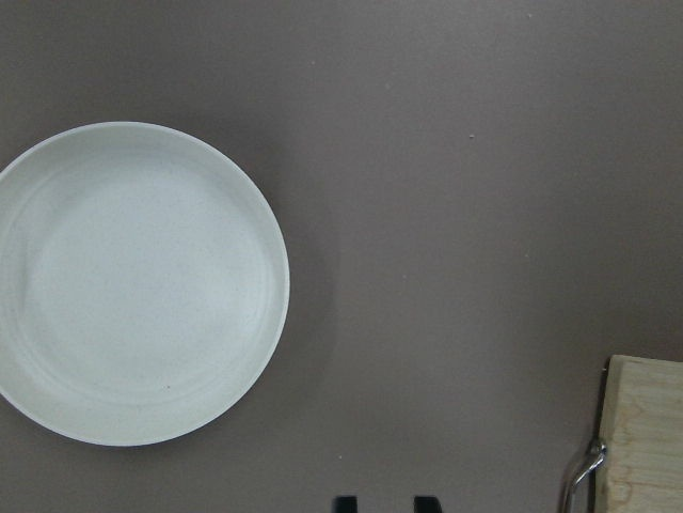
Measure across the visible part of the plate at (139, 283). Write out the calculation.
Physical span ~ 19.7 cm
Opposite edges: (145, 124), (145, 445)
Span in pixels = 445 - 124 = 321 px
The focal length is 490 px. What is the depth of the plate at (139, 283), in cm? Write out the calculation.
Depth = focal length * physical span / span in pixels = 490 * 19.7 / 321 = 30.1 cm
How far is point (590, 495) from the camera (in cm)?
35.2
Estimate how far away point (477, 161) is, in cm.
34.6
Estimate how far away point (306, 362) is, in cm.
33.9
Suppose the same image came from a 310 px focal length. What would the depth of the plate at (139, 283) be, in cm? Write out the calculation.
Depth = focal length * physical span / span in pixels = 310 * 19.7 / 321 = 19.0 cm
